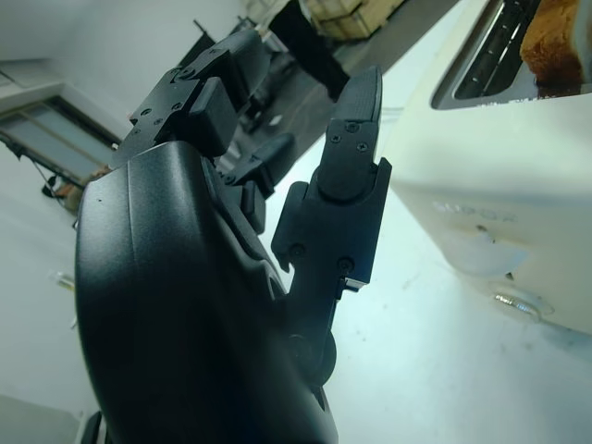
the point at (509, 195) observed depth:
0.1 m
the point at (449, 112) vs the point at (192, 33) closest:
the point at (449, 112)
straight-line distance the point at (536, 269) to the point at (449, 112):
0.1 m
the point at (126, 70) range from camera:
3.1 m
